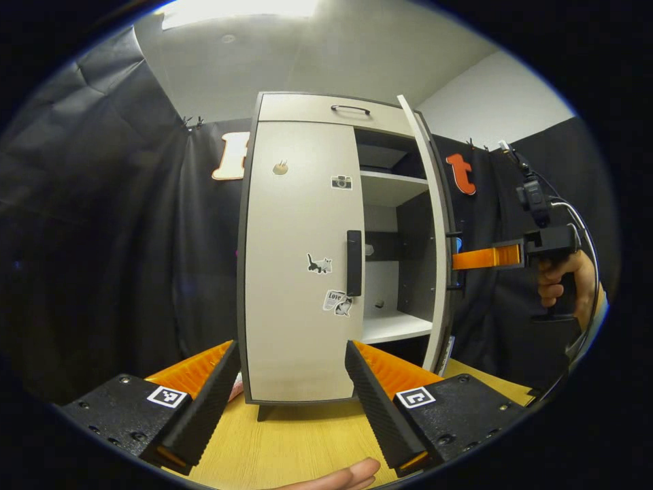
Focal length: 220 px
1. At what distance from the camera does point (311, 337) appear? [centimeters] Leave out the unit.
42.1
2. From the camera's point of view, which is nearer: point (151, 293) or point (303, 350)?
point (303, 350)
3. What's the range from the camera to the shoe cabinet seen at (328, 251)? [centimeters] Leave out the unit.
43.9
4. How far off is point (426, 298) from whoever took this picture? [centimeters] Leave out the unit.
59.7
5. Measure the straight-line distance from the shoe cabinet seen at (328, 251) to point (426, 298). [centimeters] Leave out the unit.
38.0
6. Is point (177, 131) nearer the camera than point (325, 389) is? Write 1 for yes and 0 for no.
0
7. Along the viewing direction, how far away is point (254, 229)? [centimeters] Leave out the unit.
41.3
